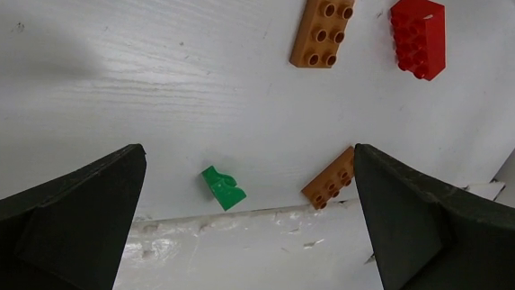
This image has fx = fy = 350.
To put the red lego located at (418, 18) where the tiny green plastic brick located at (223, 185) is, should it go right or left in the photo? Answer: Left
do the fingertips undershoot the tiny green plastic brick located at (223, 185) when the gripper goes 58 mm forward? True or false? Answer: False
